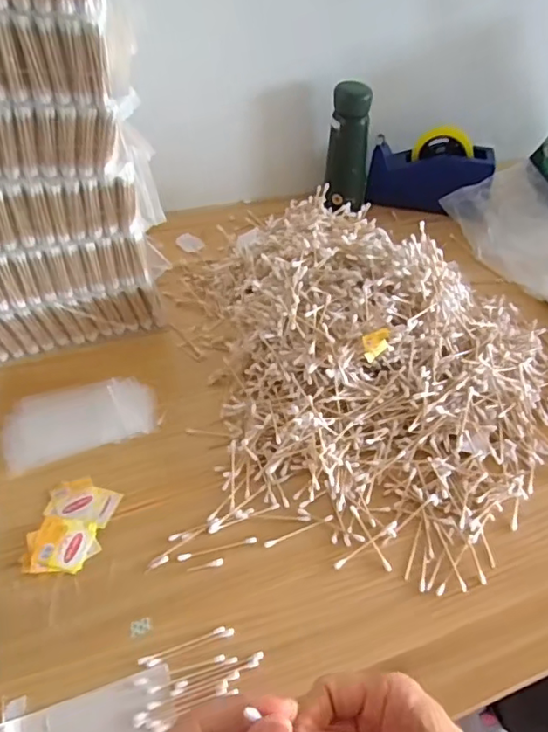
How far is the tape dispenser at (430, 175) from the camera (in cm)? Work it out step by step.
Endpoints: (368, 169), (495, 169)
Physical size ≈ 20.5 cm
Apparent size = 495 - 368 = 127 px
Focal length ≈ 570 px
Distance from the camera = focal length * physical size / apparent size = 570 * 20.5 / 127 = 92.0 cm
